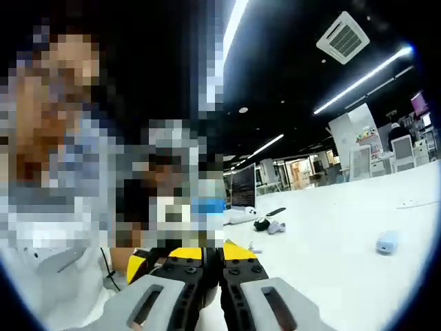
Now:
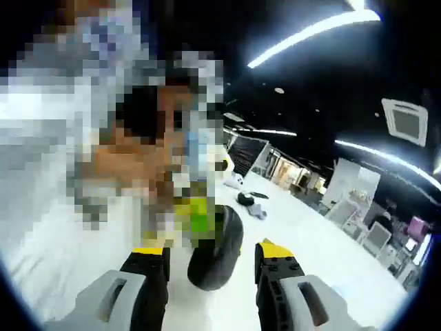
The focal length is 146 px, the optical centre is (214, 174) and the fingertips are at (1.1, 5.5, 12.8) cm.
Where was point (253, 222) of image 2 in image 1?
[275, 239]
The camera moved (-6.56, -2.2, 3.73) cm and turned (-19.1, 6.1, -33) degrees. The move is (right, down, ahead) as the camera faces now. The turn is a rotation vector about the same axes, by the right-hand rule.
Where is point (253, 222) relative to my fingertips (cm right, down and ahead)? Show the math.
Same point in image 1: (275, 239)
Lens distortion: large, but it has little effect on this depth
Corrected for the turn = (275, 239) rotated by (19.1, -6.1, 33) degrees = (226, 203)
Parallax in x = 226 − 253 = -27 px
Pixels from centre = 226 − 214 = 12 px
Depth = (focal length × move right − pixels from centre × move ahead) / parallax = (146 × (-6.56) − 12 × 3.73) / (-27) = (-957.76 − 44.76) / (-27) = -1002.52 / (-27) = 37.1 cm
Right of the camera ≈ 10.4 cm
Down from the camera ≈ 13.0 cm
Offset = (right, down, depth) − fingertips = (10.4, 13.0, 37.1) − (1.1, 5.5, 12.8) = (9.3, 7.5, 24.3) cm
Between the fingers? no
